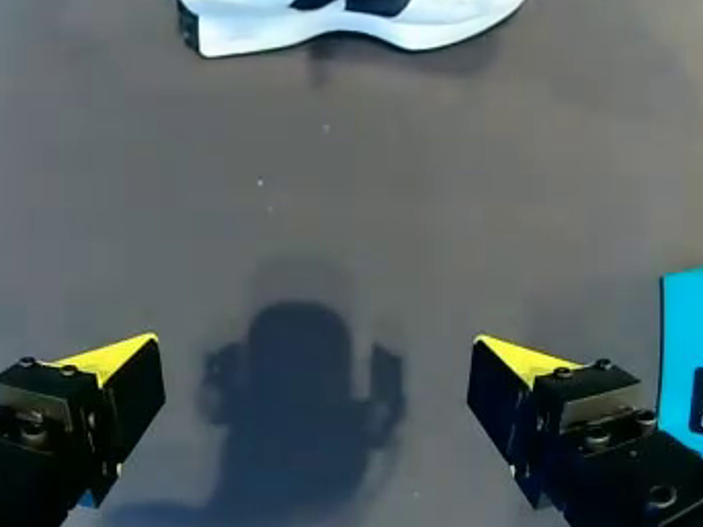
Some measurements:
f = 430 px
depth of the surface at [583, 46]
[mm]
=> 315mm
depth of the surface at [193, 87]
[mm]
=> 278mm
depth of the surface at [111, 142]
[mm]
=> 269mm
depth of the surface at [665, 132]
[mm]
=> 319mm
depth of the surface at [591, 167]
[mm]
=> 307mm
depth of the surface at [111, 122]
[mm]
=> 270mm
